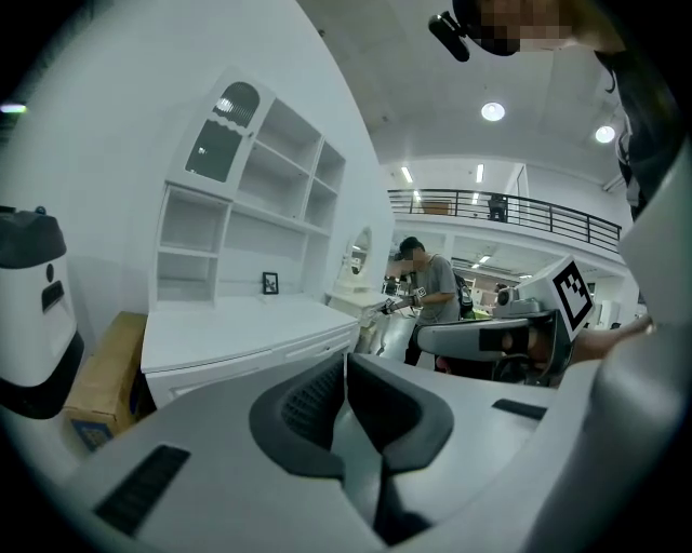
what depth is the surface at (x=255, y=156) at
Options: 29.1 inches | 18.4 inches | 11.6 inches
Answer: 29.1 inches
How far into the scene is the surface at (x=313, y=226), counting from the camera?
Options: 90.1 inches | 41.2 inches | 18.8 inches
Answer: 41.2 inches
I want to know how far the surface at (x=279, y=190) is from the camera.
Options: 88.5 inches | 40.6 inches
Answer: 40.6 inches
Work out how far the surface at (x=456, y=237) is from the camera's viewpoint.
Options: 88.0 inches | 155.8 inches | 28.1 inches | 49.7 inches
Answer: 155.8 inches
Which is the far one, the surface at (x=490, y=232) or the surface at (x=296, y=179)?
Options: the surface at (x=296, y=179) | the surface at (x=490, y=232)
Answer: the surface at (x=490, y=232)
